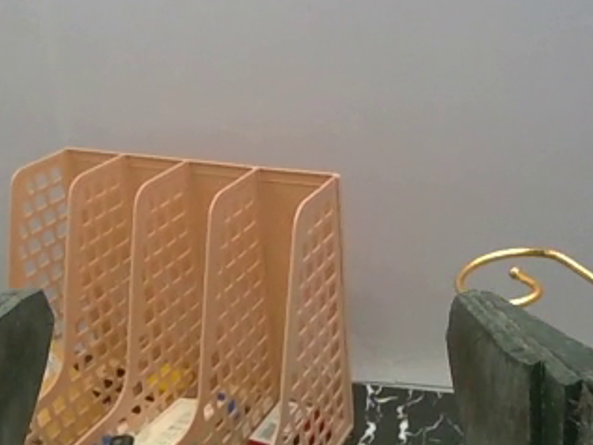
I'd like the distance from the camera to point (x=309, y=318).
0.63 m

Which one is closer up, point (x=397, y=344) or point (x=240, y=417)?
Point (x=240, y=417)

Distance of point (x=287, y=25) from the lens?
0.73 m

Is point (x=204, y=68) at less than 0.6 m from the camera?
No

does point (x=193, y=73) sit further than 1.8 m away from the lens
No

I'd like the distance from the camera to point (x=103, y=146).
0.84 m

